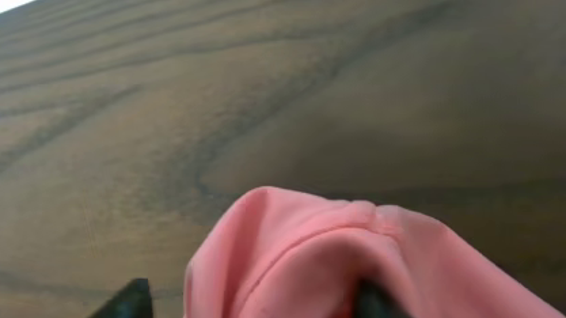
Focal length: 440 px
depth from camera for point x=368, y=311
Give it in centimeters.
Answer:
about 8.3 cm
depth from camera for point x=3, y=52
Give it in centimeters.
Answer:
about 19.5 cm
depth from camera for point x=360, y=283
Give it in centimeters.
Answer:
about 9.2 cm
